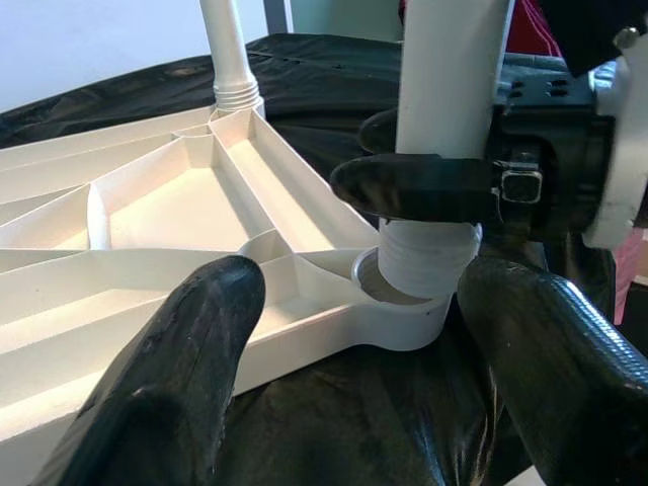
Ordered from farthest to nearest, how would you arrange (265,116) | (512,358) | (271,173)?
(265,116)
(271,173)
(512,358)

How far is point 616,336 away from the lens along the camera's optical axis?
2.49 inches

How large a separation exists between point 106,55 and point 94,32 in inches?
1.20

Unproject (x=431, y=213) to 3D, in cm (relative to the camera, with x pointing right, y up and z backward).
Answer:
(3.8, 1.0, -15.0)

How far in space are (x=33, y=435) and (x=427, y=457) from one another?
0.15m

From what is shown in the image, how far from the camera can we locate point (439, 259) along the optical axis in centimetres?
18.1

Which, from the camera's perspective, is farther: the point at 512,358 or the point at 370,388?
the point at 370,388

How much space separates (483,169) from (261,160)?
25.8cm

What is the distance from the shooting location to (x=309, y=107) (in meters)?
0.49

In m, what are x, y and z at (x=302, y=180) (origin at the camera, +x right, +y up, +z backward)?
(-0.019, 0.046, -0.310)

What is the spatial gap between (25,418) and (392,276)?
0.17 meters

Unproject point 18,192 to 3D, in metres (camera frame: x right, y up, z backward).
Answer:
(-0.235, 0.037, -0.313)

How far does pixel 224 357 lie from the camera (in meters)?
0.08

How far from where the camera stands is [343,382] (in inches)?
8.02

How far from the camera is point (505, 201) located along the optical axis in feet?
0.46

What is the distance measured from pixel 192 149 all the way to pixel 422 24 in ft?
0.88

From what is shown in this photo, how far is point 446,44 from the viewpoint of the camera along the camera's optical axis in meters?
0.13

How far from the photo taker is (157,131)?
36.5 cm

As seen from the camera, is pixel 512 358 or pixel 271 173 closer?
pixel 512 358

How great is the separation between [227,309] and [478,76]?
10.7 cm

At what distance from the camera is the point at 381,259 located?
7.88 inches

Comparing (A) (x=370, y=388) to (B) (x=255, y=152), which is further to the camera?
(B) (x=255, y=152)

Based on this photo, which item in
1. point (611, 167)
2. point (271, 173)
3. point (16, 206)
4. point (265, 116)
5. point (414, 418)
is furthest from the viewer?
point (265, 116)
